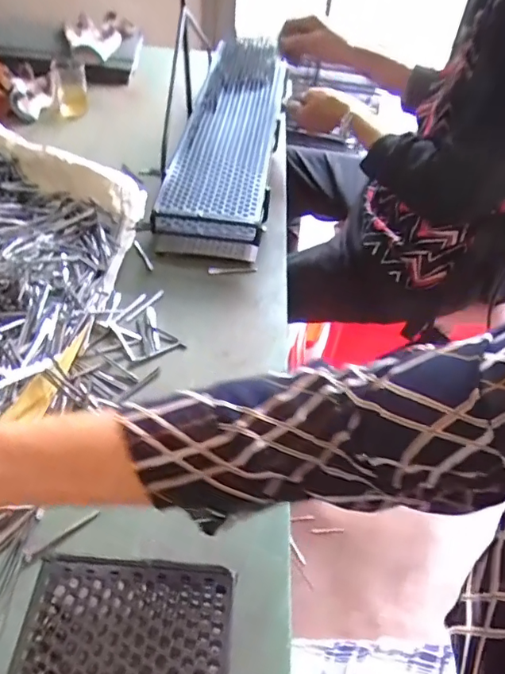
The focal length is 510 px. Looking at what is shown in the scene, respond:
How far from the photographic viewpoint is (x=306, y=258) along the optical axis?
92.0 cm

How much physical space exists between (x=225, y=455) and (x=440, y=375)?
0.447ft

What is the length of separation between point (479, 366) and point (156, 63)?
3.677ft

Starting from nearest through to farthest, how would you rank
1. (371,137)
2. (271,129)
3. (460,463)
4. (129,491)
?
1. (460,463)
2. (129,491)
3. (371,137)
4. (271,129)

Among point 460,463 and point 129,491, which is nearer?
point 460,463

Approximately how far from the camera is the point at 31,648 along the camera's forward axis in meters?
0.347

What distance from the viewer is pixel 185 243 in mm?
728

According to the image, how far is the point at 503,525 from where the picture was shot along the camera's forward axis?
0.257 m

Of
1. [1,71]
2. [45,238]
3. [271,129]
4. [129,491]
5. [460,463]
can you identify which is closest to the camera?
[460,463]

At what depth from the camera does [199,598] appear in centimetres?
38.0

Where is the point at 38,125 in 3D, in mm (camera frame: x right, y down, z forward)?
(-431, -425, 1034)

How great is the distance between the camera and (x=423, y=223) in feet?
2.494

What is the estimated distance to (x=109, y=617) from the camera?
0.359m

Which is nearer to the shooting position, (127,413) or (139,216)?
(127,413)

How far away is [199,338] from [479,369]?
1.381ft

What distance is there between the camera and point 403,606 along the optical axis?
3.484ft

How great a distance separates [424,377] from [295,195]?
972 mm

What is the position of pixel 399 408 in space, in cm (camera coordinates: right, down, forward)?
(8.0, 3.9, 28.0)

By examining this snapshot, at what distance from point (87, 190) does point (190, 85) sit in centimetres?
28.5

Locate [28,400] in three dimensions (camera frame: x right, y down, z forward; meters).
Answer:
(-0.224, 0.063, 0.515)

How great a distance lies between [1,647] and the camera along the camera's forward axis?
0.409 metres

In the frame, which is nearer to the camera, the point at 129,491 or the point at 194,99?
the point at 129,491

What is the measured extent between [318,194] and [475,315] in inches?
19.03
